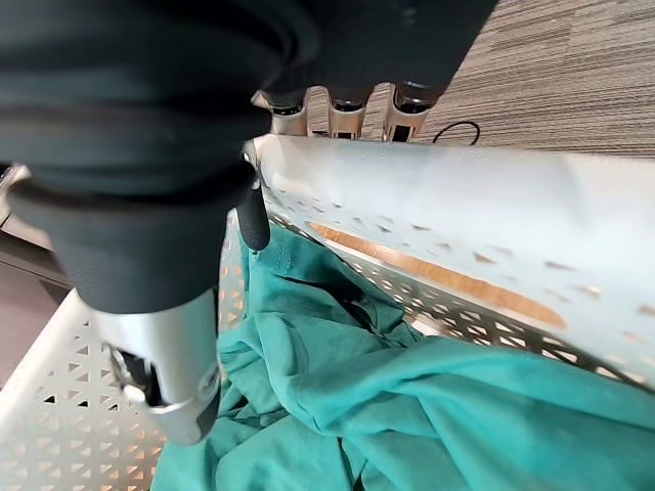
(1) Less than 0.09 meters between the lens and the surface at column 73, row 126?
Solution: yes
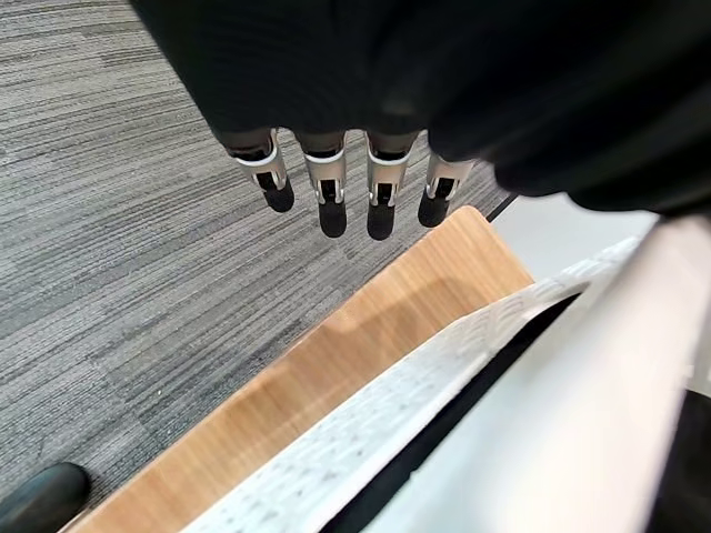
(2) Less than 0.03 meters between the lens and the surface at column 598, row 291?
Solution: no
